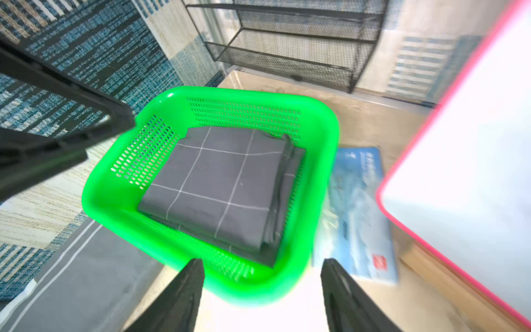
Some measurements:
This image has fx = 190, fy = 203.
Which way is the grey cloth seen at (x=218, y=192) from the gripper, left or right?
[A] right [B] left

B

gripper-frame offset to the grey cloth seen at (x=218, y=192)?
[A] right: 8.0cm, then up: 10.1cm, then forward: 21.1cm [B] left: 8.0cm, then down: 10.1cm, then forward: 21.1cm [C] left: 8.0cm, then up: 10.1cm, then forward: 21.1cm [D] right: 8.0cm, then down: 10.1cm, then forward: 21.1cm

B

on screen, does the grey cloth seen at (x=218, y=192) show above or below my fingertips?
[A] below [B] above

B

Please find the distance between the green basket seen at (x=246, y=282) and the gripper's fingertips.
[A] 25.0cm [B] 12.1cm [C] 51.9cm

B

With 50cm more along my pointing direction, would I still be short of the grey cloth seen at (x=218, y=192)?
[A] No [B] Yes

A

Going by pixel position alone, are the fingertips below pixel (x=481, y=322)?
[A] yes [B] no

B

